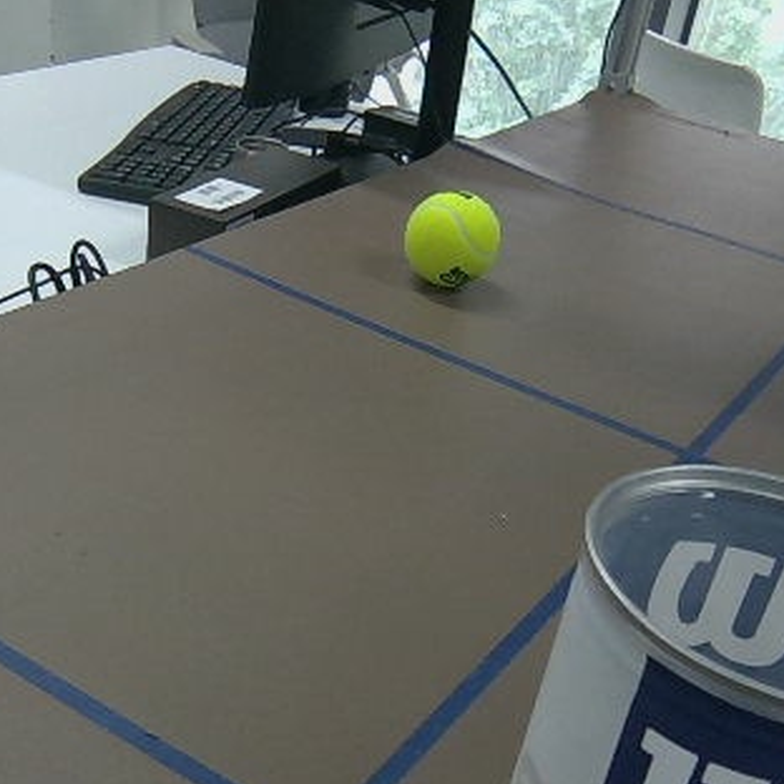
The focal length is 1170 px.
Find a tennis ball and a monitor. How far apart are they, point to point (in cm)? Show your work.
Tennis ball: at (451, 232), depth ≈ 82.4 cm
Monitor: at (340, 13), depth ≈ 114.1 cm
Gap in the image plane ≈ 31.1 cm
Depth gap = 114.1 - 82.4 = 31.7 cm
Distance = sqrt(gap in the image plane^2 + depth gap^2) = sqrt(31.1^2 + 31.7^2) = 44.4 cm
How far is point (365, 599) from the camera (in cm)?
54.8
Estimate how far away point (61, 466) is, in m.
0.606
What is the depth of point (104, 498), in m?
0.588
